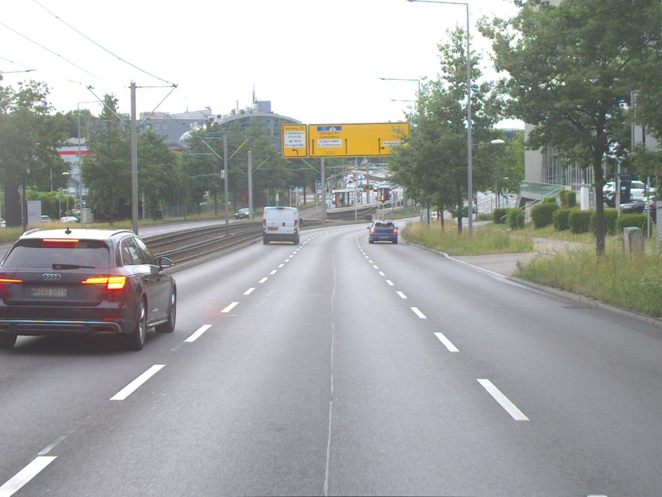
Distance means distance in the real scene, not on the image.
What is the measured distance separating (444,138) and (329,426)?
59.4 metres

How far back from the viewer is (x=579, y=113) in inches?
1316

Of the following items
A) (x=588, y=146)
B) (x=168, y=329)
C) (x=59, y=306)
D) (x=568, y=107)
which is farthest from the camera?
(x=588, y=146)

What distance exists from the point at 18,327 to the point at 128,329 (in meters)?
1.16

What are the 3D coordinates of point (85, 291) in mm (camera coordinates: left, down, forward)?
(2623, 456, 15184)

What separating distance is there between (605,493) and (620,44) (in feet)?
46.7

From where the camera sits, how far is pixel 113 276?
49.8ft

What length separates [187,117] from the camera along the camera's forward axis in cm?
6051

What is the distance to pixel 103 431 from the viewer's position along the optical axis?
10.4 meters

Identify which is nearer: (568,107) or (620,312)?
(620,312)

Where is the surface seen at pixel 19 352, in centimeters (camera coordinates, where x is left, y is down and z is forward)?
(358, 119, 1632)

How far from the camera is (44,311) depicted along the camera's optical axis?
49.3 ft

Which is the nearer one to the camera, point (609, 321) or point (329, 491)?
point (329, 491)

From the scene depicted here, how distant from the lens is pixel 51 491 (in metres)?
8.09

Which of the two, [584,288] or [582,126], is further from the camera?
[582,126]

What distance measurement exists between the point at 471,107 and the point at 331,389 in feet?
188

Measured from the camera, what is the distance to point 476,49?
7058cm

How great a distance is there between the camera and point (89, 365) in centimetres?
1494

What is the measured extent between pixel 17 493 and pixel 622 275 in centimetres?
2148

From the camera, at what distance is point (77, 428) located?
10.6 m

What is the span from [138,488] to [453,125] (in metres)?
65.3

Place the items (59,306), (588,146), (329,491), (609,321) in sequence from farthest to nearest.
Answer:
(588,146), (609,321), (59,306), (329,491)

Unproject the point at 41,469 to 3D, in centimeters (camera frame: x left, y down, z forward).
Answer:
(179, 135, 877)
